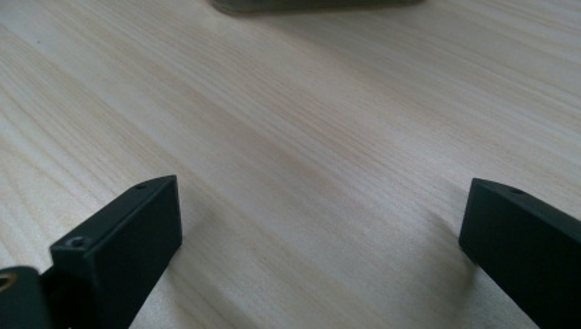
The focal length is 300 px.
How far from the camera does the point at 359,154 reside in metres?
0.112

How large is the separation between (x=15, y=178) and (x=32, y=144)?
0.015 meters

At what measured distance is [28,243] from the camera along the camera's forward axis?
9.7 centimetres

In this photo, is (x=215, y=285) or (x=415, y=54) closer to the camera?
(x=215, y=285)

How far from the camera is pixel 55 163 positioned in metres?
0.110

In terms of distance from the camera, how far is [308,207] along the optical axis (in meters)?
0.102

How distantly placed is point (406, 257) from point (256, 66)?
9.7 centimetres

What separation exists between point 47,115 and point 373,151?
5.18 inches

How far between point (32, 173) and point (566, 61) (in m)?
0.228

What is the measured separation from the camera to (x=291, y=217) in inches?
3.97

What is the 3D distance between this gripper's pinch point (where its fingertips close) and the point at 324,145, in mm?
14

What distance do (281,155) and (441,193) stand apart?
5.9 cm

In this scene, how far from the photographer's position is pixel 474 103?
4.87 inches

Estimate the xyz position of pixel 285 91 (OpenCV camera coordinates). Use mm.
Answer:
(-2, -31, 127)

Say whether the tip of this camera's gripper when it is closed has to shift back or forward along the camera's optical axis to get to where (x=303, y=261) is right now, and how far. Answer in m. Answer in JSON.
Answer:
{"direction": "back", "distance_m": 0.018}

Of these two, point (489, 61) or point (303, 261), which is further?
point (489, 61)

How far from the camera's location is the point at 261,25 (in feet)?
0.478

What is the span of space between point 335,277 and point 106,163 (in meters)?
0.092

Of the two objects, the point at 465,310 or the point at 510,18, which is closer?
the point at 465,310

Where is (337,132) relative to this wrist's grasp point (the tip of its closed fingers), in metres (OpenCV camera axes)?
(0.010, -0.019, 0.004)

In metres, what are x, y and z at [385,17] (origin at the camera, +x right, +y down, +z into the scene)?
(0.048, -0.074, 0.149)

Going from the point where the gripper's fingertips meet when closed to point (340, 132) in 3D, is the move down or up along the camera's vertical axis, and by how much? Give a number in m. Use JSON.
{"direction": "up", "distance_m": 0.019}

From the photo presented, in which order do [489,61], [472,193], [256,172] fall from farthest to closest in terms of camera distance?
[489,61] > [256,172] > [472,193]

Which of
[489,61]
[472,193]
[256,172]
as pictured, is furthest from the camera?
[489,61]

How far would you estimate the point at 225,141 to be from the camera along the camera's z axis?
0.376 feet

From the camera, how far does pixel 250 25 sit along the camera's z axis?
0.146 meters

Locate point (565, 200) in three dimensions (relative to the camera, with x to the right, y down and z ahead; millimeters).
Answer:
(96, 13, 104)
